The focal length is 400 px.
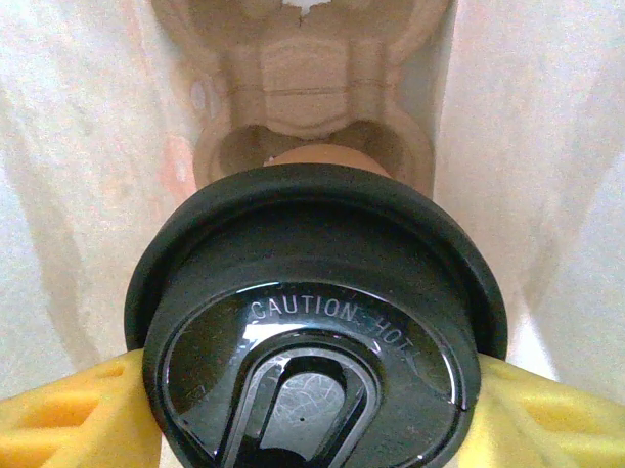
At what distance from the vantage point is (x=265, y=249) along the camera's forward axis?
0.239 ft

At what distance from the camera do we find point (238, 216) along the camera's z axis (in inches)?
3.23

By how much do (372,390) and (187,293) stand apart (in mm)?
39

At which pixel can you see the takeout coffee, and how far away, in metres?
(317, 325), 0.072 metres

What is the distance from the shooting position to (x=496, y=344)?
93 millimetres

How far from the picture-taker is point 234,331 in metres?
0.073

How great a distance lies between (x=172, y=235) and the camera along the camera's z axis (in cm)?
8.3

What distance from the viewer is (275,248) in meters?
0.072

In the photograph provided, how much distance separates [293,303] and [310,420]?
0.087 ft

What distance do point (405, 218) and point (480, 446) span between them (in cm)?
4.8

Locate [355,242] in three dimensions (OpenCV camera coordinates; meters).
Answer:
(0.008, 0.002, 0.074)

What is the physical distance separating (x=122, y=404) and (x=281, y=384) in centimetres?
2.9

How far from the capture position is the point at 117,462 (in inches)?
2.76

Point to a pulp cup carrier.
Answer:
(307,80)

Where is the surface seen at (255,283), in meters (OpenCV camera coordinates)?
(-0.010, 0.009, 0.069)

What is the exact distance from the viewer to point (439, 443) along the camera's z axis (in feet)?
0.272
